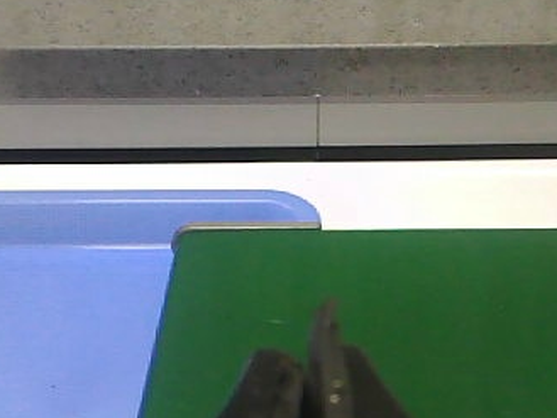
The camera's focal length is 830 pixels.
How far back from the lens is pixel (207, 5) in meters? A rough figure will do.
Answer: 0.63
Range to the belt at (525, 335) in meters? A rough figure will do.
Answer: 0.38
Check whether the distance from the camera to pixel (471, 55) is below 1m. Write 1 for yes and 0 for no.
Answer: 1
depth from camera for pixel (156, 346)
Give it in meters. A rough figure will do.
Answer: 0.38
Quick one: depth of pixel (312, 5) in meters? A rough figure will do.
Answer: 0.62
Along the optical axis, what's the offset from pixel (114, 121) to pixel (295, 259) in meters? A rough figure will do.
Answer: -0.19
